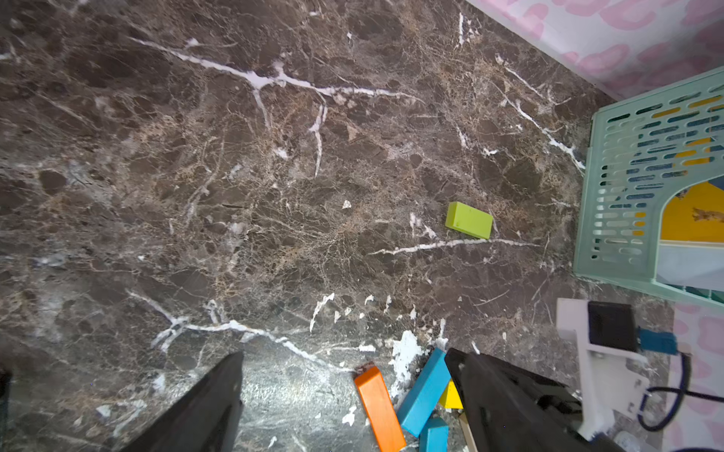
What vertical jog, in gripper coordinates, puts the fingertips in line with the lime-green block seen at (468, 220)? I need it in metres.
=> down: 0.048 m
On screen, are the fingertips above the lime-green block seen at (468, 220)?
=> no
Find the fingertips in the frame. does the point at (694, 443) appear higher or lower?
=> lower
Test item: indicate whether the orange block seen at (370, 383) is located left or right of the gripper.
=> right
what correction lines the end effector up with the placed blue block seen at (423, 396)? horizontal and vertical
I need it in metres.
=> right: 0.081 m, then down: 0.209 m
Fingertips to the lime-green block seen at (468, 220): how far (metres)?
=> 0.267 m
